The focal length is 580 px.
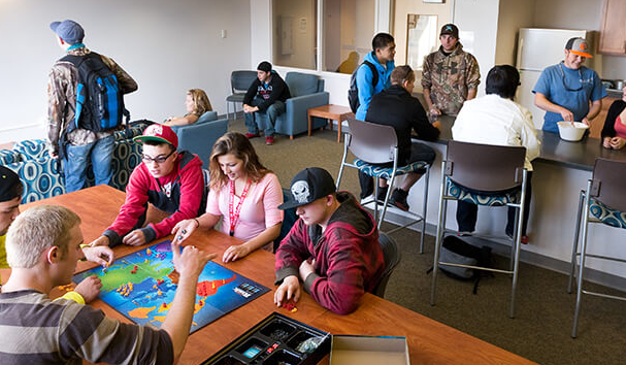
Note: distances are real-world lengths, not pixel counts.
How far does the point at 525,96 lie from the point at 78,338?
22.4ft

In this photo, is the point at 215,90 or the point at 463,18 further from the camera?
the point at 215,90

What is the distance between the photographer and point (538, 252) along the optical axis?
414 centimetres

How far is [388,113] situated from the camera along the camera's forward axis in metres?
3.97

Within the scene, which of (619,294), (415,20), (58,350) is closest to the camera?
(58,350)

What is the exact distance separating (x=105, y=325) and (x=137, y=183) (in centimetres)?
155

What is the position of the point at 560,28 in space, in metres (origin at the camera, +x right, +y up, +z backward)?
(3.25, 2.02, -7.40)

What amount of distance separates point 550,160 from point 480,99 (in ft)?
1.93

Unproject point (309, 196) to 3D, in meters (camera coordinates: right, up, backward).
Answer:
(-0.01, -0.05, -2.16)

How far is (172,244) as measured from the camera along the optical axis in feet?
8.53

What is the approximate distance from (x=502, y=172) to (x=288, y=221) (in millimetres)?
1342

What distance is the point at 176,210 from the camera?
10.3 feet

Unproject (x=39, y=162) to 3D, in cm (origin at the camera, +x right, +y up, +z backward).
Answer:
(-212, 16, -473)

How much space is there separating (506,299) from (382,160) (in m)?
1.22

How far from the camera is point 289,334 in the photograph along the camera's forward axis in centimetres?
184

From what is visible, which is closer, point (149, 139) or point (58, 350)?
point (58, 350)

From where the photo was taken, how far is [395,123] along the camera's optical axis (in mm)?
3939

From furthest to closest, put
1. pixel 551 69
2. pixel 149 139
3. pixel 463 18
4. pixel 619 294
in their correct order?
pixel 463 18
pixel 551 69
pixel 619 294
pixel 149 139

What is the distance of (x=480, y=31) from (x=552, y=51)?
2.95 feet

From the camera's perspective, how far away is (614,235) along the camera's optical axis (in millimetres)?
3741

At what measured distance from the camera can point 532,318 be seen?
348 centimetres

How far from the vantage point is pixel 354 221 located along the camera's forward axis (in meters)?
2.14
